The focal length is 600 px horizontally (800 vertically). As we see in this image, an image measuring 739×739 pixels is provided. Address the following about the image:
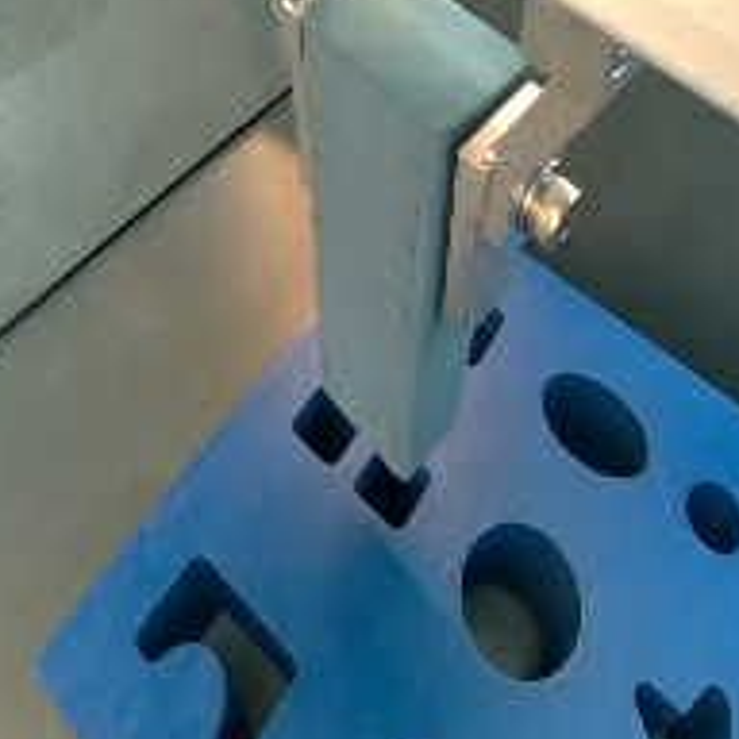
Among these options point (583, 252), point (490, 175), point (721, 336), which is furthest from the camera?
point (583, 252)

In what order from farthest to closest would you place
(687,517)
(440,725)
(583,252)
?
(583,252), (687,517), (440,725)

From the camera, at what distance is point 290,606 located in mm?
214

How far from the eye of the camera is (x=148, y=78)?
36.1 cm

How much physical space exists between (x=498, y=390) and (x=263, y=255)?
162 millimetres

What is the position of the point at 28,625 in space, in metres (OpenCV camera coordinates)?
(-0.146, 0.082, 0.260)

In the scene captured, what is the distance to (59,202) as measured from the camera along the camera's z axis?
0.34 metres

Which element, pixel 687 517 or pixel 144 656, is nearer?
pixel 144 656

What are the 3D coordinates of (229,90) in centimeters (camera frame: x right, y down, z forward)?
(-9.2, -13.7, 38.8)

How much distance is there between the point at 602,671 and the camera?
206 millimetres

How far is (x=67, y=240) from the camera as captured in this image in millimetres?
338

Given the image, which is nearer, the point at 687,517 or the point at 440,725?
the point at 440,725

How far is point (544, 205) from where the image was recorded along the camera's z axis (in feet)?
0.35

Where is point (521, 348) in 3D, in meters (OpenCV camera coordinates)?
(0.067, -0.007, 0.262)

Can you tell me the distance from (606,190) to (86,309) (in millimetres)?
284

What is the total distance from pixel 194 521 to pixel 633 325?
0.773 feet

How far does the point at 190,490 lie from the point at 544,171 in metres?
0.17

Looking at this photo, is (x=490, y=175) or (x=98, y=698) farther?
(x=98, y=698)

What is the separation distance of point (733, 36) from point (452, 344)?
0.320 feet

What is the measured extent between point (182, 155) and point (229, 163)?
0.03 meters

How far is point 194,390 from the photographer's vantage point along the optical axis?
311mm

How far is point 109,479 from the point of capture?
290mm

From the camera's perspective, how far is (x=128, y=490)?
287mm
